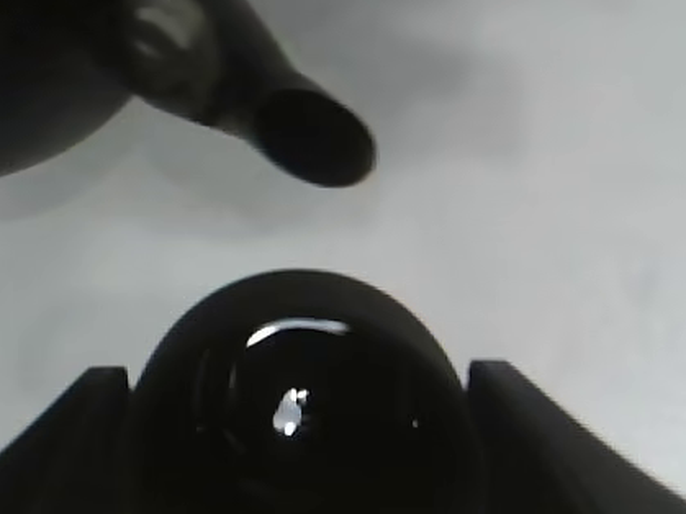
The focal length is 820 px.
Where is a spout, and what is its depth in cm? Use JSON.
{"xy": [200, 58], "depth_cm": 12.5}
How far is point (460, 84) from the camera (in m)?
0.20
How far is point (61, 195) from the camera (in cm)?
22.6
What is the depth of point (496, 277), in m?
0.21
